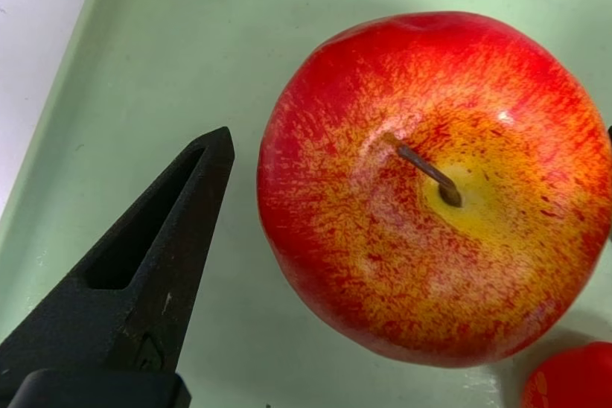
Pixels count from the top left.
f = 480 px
To pick up the apple at (438,168), how wide is it across? (Unit: cm)
Answer:
7.0 centimetres
Give me the range from the camera to the apple at (438,168). (Unit: cm)
Answer:
9.3 centimetres
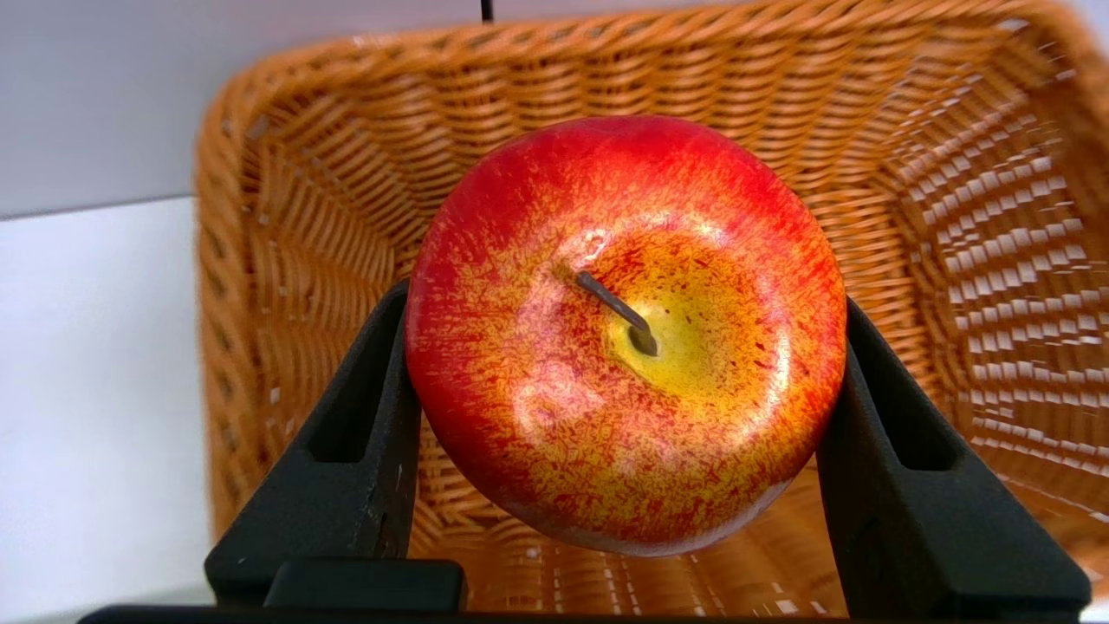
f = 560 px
Give me the range from the camera to the apple at (629,417). (Unit: cm)
Answer:
7.9 centimetres
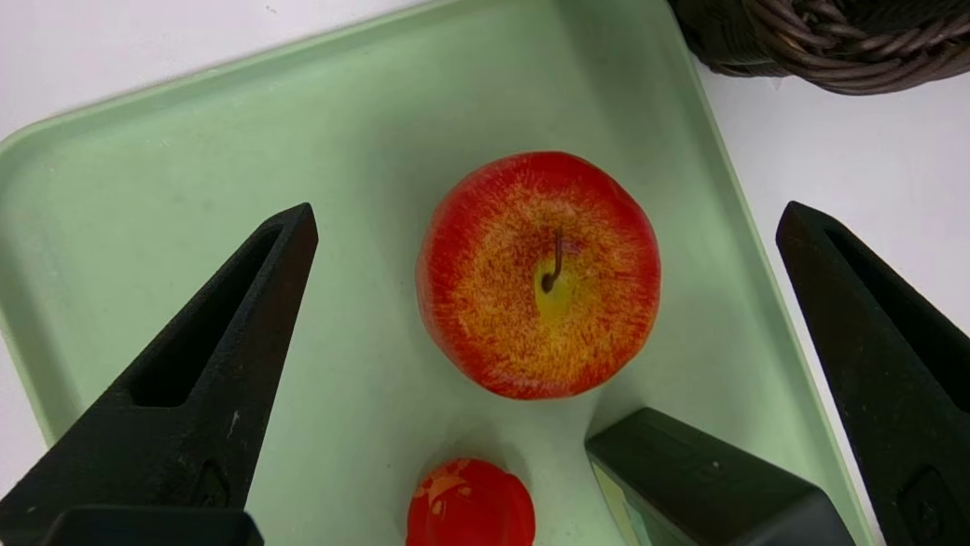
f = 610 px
Give me the range from the camera to the red apple at (539,266). (Unit: cm)
Answer:
17.6 centimetres
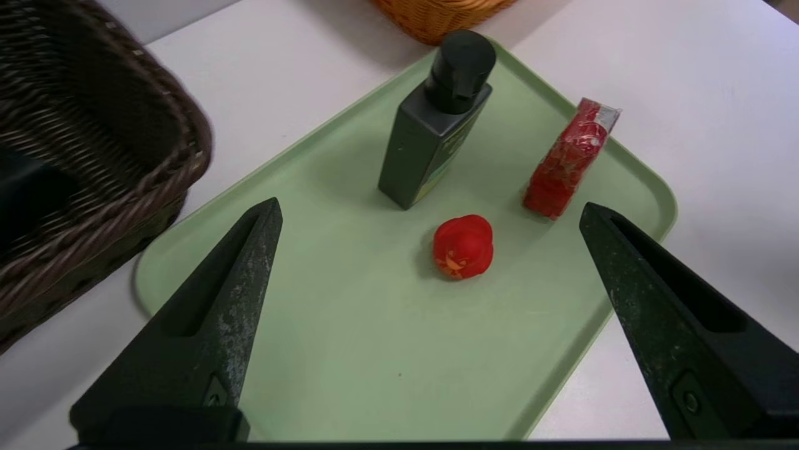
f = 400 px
Give me the range from the camera to the small red rubber duck at (464,235). (Unit: cm)
Answer:
28.0 centimetres
